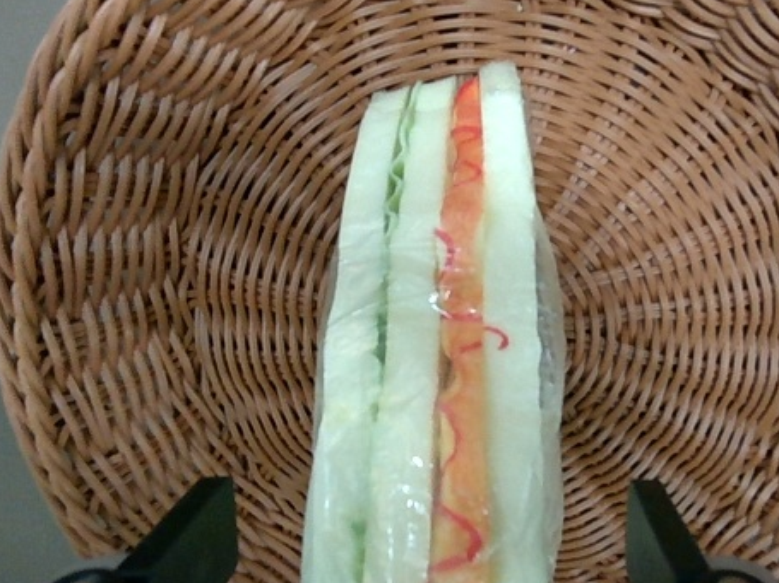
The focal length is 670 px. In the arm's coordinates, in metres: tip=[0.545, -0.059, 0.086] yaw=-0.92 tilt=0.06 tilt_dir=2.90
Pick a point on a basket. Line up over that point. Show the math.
Basket: at (755, 235)
Going straight down, the gripper lands at: (436, 489)
Offset right in the image ≈ 0.098 m
Offset up in the image ≈ 0.053 m
Image right, in the arm's axes = (cos(yaw), sin(yaw)) = (cos(-0.92), sin(-0.92)) = (0.606, -0.796)
Image up, in the arm's axes = (-sin(yaw), cos(yaw)) = (0.796, 0.606)
Move = offset right · image right + offset up · image up = 0.098 · (0.606, -0.796) + 0.053 · (0.796, 0.606) = (0.102, -0.046) m
Goal = tip + move = (0.545, -0.059) + (0.102, -0.046) = (0.647, -0.105) m
Distance to move = √(0.102² + (-0.046)²) = 0.112 m
Lined up already (within 0.02 m)? 0.112 ≥ 0.02, so no
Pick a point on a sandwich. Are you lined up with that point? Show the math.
Sandwich: at (434, 406)
Going straight down, the gripper lands at: (436, 489)
Offset right in the image ≈ 0.003 m
Offset up in the image ≈ 0.030 m
Image right, in the arm's axes = (cos(yaw), sin(yaw)) = (cos(-0.92), sin(-0.92)) = (0.606, -0.796)
Image up, in the arm's axes = (-sin(yaw), cos(yaw)) = (0.796, 0.606)
Move = offset right · image right + offset up · image up = 0.003 · (0.606, -0.796) + 0.030 · (0.796, 0.606) = (0.026, 0.016) m
Goal = tip + move = (0.545, -0.059) + (0.026, 0.016) = (0.571, -0.043) m
Distance to move = √(0.026² + 0.016²) = 0.031 m
Lined up (within 0.02 m)? 0.031 ≥ 0.02, so no
